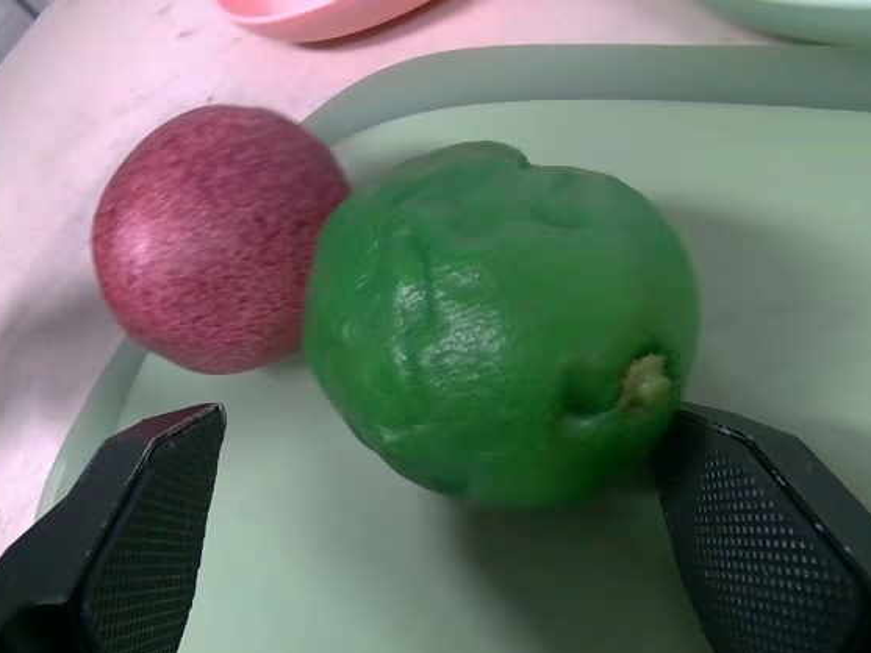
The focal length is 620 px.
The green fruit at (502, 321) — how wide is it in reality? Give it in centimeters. approximately 5.6 cm
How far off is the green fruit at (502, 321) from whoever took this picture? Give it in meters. approximately 0.075 m
